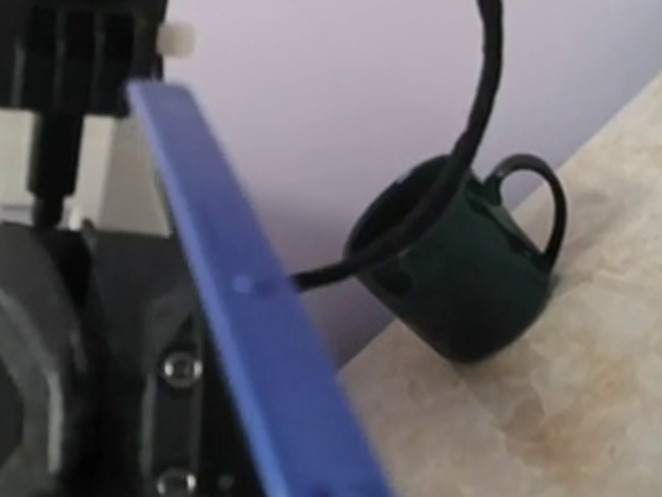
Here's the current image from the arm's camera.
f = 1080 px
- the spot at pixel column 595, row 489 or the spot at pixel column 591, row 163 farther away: spot at pixel column 591, row 163
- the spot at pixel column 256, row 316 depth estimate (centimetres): 7.5
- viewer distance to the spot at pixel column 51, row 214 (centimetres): 21.8
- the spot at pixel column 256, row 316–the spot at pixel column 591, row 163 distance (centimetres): 62.7
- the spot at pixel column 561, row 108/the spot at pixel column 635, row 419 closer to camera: spot at pixel column 635, row 419
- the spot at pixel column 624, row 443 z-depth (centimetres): 47.2
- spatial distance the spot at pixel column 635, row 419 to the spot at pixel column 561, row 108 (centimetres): 31.9
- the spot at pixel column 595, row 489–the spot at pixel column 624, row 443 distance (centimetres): 2.5
